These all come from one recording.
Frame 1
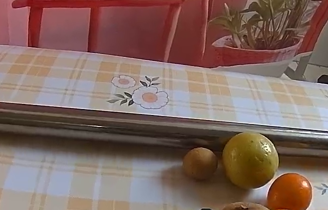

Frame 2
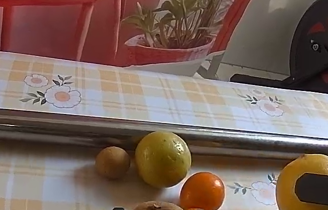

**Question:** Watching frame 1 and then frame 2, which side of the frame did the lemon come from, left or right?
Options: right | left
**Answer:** right

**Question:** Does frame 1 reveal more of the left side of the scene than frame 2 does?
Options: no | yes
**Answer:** yes

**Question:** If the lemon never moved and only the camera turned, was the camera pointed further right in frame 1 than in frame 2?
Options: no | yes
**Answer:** no

